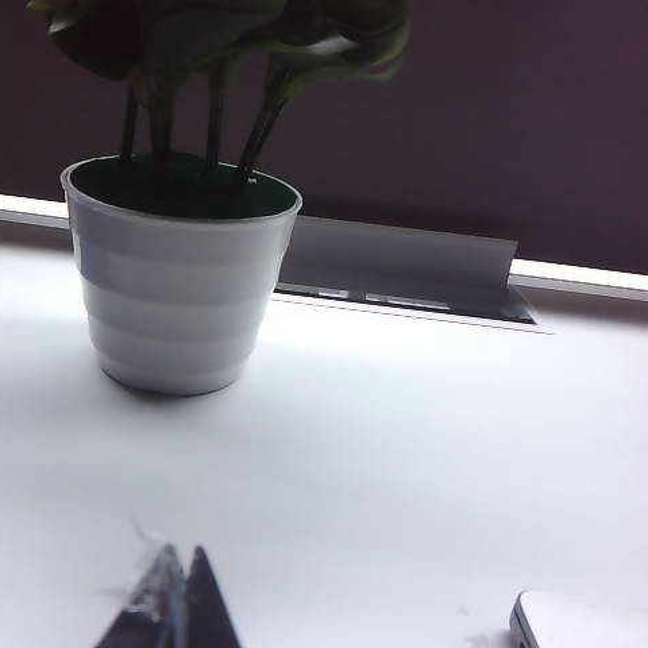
Input: Within 4.8 cm, is the end effector aimed at the plant pot at 177,289? Return a boolean.
Output: false
Input: Within 3.8 cm, is the end effector aimed at the potted plant at 182,232? Return a boolean.
Output: false
Input: How far away along the pointing direction is the potted plant at 182,232 from the gripper fingertips in centimeters? A rough figure will do. Tell me briefly.
Output: Around 26 cm forward.
